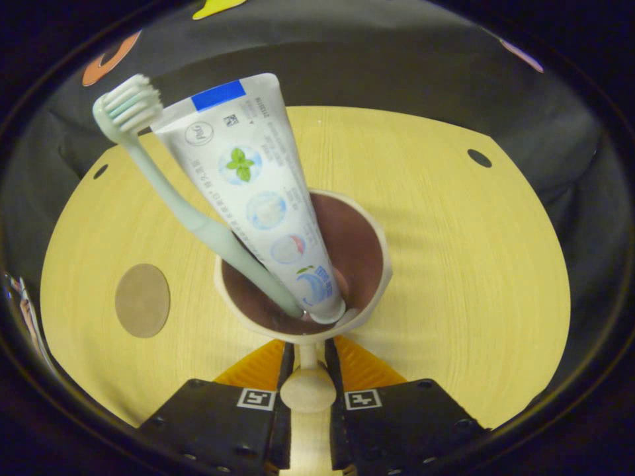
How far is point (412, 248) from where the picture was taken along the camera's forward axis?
8.04 inches

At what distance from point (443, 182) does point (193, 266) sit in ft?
1.111

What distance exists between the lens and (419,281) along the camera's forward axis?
0.187m

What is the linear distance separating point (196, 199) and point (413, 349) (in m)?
0.311

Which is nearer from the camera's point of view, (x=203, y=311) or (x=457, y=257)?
(x=203, y=311)

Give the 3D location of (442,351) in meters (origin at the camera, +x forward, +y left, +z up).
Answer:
(0.150, -0.123, -0.124)

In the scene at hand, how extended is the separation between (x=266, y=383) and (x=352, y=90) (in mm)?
489

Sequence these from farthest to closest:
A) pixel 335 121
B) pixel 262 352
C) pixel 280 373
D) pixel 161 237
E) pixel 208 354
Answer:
pixel 335 121, pixel 161 237, pixel 208 354, pixel 262 352, pixel 280 373

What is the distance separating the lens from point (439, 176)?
0.259 m

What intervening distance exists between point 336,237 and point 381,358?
0.132 meters

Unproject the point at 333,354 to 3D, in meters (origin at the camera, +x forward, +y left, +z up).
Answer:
(0.103, -0.009, -0.075)

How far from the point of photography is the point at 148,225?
21.9 centimetres

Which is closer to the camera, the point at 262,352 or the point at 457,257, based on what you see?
the point at 262,352

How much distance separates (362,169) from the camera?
0.854ft

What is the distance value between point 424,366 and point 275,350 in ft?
0.479

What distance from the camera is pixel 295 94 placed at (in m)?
0.337

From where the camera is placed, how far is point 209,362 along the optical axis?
0.149 metres

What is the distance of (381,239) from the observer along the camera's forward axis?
0.094 metres

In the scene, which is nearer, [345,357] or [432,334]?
[345,357]

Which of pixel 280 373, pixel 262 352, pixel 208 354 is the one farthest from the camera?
pixel 208 354

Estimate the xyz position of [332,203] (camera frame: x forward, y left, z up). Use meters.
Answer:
(0.109, -0.008, 0.021)

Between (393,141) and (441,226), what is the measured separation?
18.3cm

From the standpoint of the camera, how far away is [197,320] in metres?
0.168
